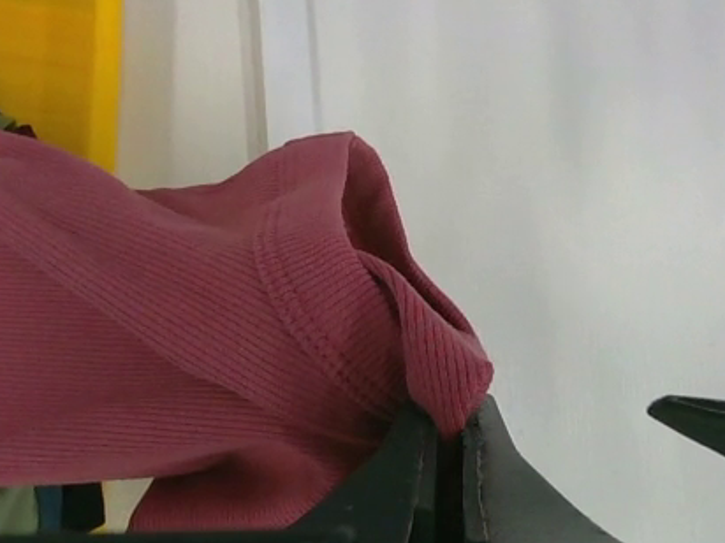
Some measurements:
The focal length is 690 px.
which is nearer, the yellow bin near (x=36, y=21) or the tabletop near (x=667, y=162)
the yellow bin
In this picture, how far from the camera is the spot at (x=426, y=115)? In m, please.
0.464 metres
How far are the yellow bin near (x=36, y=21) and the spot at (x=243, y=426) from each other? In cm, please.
33.9 centimetres
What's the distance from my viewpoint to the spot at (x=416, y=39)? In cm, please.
47.0 centimetres
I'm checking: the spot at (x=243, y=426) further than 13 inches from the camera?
no
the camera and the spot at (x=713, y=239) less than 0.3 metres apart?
no
